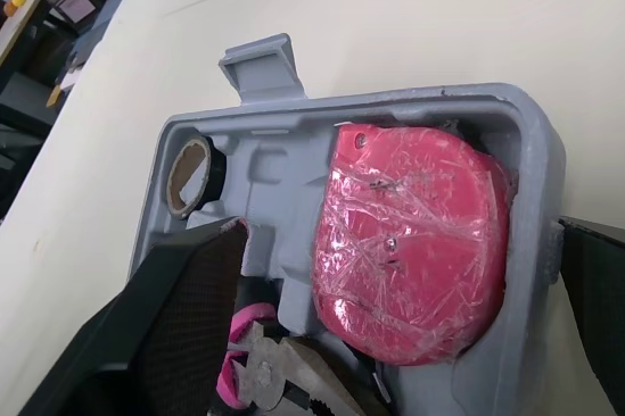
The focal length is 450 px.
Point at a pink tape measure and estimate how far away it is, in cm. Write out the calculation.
Location: (417, 232)
Edges: (401, 365), (419, 127)
Span in pixels = sqrt((419 - 401)^2 + (365 - 127)^2) = 239 px
Real span ≈ 5.8 cm
Depth = focal length * real span / span in pixels = 450 * 5.8 / 239 = 10.9 cm
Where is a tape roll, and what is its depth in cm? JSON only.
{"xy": [191, 171], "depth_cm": 19.4}
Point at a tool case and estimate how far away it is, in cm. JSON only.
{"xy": [533, 154], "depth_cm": 9.2}
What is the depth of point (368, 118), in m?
0.13
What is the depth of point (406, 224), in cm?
10.7
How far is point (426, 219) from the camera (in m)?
0.10
